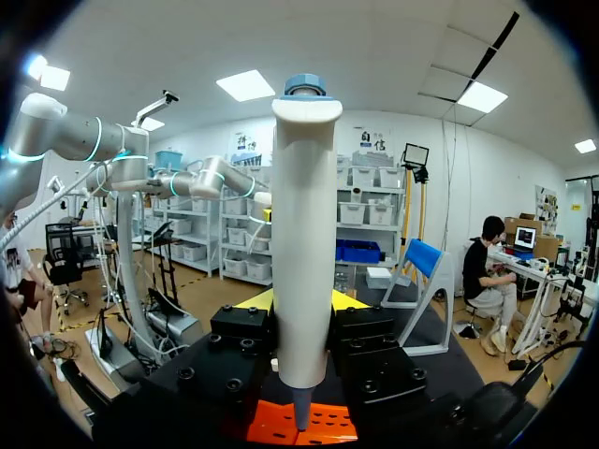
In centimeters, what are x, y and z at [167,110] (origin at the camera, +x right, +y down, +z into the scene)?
(-232.9, -183.8, 239.9)

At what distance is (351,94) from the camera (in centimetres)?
219.8

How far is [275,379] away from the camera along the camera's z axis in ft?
0.989

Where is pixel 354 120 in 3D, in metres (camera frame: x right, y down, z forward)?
(0.751, -1.455, 2.604)

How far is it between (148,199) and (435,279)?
451.0cm

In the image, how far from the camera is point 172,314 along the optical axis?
101.4cm

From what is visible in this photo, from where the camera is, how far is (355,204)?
2044 mm

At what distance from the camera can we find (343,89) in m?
2.097

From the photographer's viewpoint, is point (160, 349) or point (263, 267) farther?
point (263, 267)

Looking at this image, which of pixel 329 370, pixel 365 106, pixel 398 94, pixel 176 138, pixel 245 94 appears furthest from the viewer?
pixel 176 138

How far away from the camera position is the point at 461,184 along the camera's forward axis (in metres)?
2.220

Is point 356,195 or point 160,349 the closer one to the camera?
point 160,349

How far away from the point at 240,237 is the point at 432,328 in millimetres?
2492

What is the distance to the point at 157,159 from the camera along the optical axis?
2841 millimetres

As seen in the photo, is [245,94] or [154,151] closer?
[245,94]

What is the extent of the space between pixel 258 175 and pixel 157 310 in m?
1.946

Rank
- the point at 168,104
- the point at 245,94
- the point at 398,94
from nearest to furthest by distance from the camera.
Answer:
1. the point at 168,104
2. the point at 398,94
3. the point at 245,94

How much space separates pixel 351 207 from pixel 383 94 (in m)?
1.582

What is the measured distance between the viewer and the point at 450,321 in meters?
0.328

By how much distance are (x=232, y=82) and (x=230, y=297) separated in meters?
2.637

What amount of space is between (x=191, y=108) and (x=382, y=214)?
3286 mm

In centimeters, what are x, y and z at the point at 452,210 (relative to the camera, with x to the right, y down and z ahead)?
(216.7, -12.3, 227.6)

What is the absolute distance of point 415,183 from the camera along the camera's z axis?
238.5 centimetres
